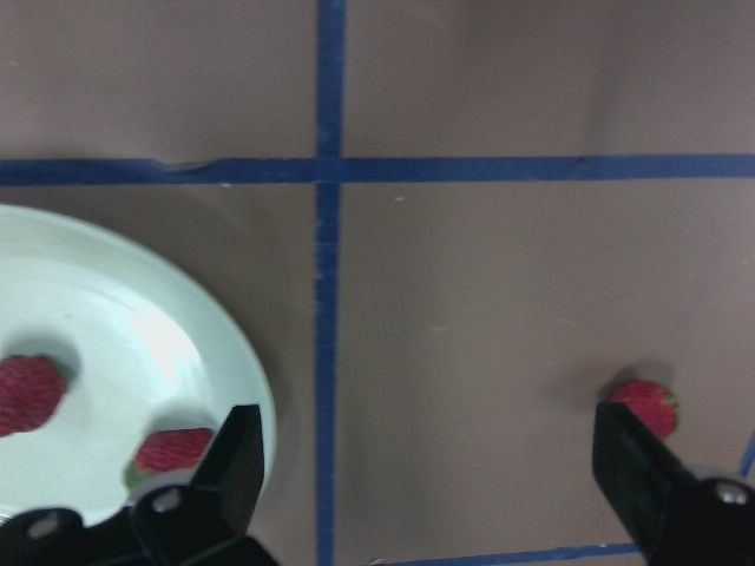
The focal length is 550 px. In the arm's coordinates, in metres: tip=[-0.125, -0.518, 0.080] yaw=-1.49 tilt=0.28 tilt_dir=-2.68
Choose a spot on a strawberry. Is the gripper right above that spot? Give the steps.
Strawberry: at (32, 386)
Where the gripper would land: (397, 288)
Gap right in the picture: about -0.148 m
Gap up in the picture: about -0.026 m
Picture right, in the arm's axes = (cos(yaw), sin(yaw)) = (cos(-1.49), sin(-1.49)) = (0.081, -0.997)
Picture up, in the arm's axes = (-sin(yaw), cos(yaw)) = (0.997, 0.081)
Move = gap right * picture right + gap up * picture up = -0.148 * (0.081, -0.997) + (-0.026) * (0.997, 0.081) = (-0.038, 0.145) m
New position = tip + move = (-0.125, -0.518) + (-0.038, 0.145) = (-0.163, -0.373) m
Length of the move = sqrt((-0.038)^2 + 0.145^2) = 0.150 m
Lined up (within 0.02 m)? 0.150 >= 0.02, so no
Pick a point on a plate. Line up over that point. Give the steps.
Plate: at (156, 356)
Where the gripper would land: (397, 288)
Gap right in the picture: about -0.100 m
Gap up in the picture: about -0.021 m
Picture right, in the arm's axes = (cos(yaw), sin(yaw)) = (cos(-1.49), sin(-1.49)) = (0.081, -0.997)
Picture up, in the arm's axes = (-sin(yaw), cos(yaw)) = (0.997, 0.081)
Move = gap right * picture right + gap up * picture up = -0.100 * (0.081, -0.997) + (-0.021) * (0.997, 0.081) = (-0.029, 0.098) m
New position = tip + move = (-0.125, -0.518) + (-0.029, 0.098) = (-0.154, -0.420) m
Length of the move = sqrt((-0.029)^2 + 0.098^2) = 0.102 m
Lined up before the move (within 0.02 m)? 0.102 >= 0.02, so no
